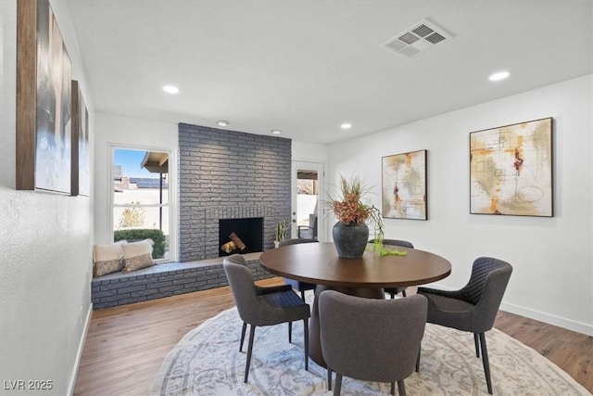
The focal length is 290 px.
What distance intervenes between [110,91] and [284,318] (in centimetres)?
296

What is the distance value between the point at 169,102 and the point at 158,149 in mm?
1115

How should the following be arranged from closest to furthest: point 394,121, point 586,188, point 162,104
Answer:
point 586,188, point 162,104, point 394,121

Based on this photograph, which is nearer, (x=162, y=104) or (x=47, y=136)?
(x=47, y=136)

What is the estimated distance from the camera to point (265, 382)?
198 centimetres

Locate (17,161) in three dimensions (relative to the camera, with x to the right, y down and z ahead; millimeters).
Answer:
(-793, -103, 814)

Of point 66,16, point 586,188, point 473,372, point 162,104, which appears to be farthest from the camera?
point 162,104

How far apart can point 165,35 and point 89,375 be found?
2506mm

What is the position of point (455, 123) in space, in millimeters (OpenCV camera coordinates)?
(2076, -968, 3746)

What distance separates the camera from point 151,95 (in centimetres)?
317

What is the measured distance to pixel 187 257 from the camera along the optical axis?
171 inches

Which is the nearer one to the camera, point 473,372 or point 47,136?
point 47,136

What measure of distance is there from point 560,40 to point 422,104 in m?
1.45

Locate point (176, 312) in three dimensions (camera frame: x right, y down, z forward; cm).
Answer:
(-137, 130, 327)

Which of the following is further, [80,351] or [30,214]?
[80,351]

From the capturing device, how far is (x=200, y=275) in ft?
13.3

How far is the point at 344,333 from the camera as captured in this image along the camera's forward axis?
1414 millimetres

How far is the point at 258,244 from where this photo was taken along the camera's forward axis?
5.19 metres

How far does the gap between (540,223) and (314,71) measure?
2.79 metres

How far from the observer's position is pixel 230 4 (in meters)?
1.72

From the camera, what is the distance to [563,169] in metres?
2.82

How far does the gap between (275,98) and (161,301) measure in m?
2.87

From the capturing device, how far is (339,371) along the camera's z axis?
4.81 ft
